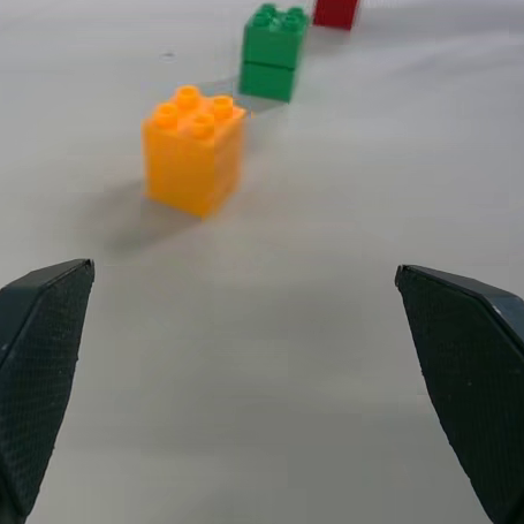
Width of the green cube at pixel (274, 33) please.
About 33 millimeters
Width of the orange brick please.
About 42 millimeters
